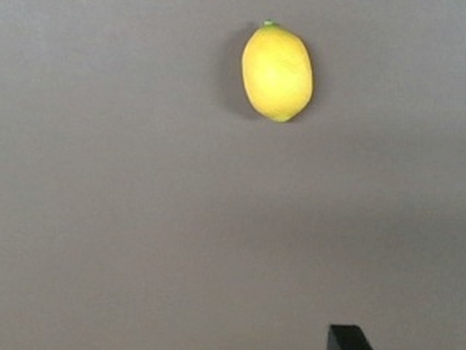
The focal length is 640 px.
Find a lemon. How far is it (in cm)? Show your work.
Position in the image: (276, 59)
Opposite edges: (272, 21), (282, 121)
Apparent size = sqrt((282 - 272)^2 + (121 - 21)^2) = 100 px
Real size: about 9.3 cm
Distance from the camera = focal length * real size / apparent size = 640 * 9.3 / 100 = 59.5 cm
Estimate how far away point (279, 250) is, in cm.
64.0
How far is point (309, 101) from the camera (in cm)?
62.4
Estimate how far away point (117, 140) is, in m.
0.636
